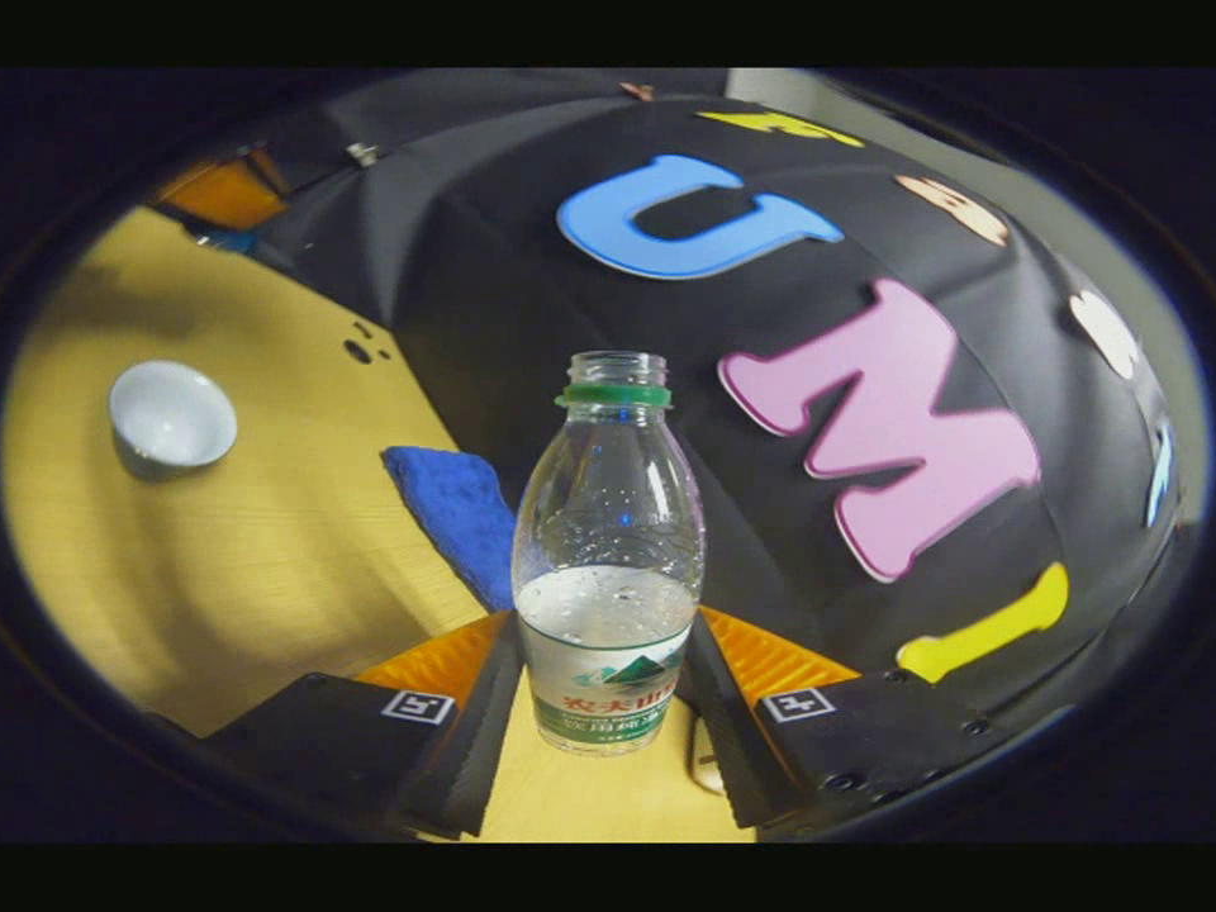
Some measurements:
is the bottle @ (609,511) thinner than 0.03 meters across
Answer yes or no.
No

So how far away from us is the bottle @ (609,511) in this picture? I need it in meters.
0.106 meters

